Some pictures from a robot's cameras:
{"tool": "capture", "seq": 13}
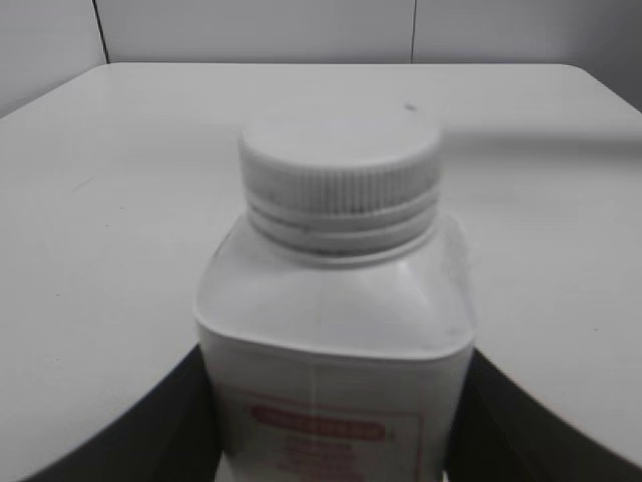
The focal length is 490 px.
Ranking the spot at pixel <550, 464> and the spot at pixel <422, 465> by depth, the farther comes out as the spot at pixel <422, 465>.
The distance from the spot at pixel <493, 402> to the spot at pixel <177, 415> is 5.4 cm.
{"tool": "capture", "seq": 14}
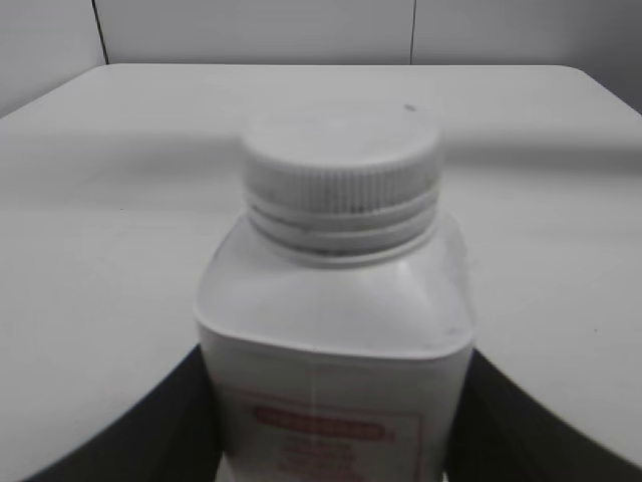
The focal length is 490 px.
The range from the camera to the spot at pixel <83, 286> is 24.5 cm.
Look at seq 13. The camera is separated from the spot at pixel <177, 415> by 8.3 cm.
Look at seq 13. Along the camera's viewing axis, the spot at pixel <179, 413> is 8.4 cm out.
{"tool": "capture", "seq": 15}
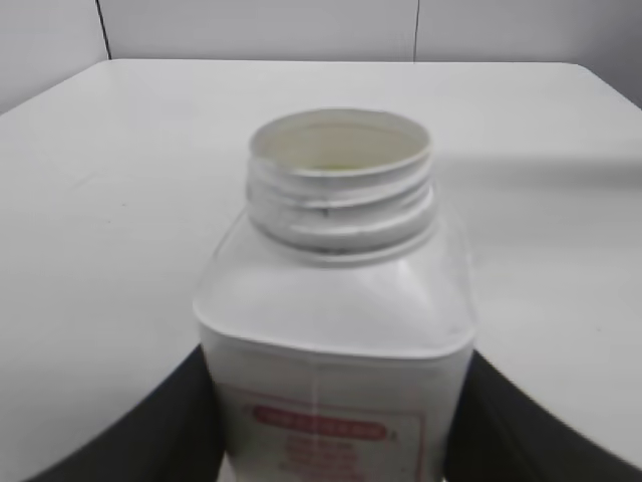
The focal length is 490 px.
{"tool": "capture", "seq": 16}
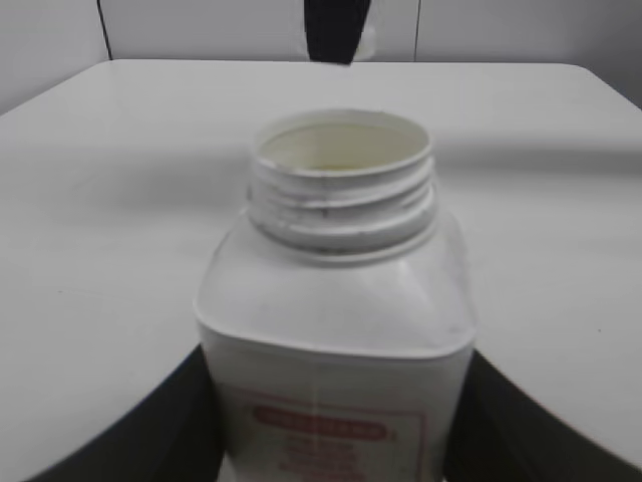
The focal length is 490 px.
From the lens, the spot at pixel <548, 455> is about 7.1 cm away.
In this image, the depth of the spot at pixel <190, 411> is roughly 8.5 cm.
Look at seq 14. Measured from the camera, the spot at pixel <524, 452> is 7.3 cm away.
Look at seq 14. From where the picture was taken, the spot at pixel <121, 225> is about 29.1 cm away.
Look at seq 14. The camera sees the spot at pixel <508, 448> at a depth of 7.5 cm.
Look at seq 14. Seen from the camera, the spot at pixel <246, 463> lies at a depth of 10.0 cm.
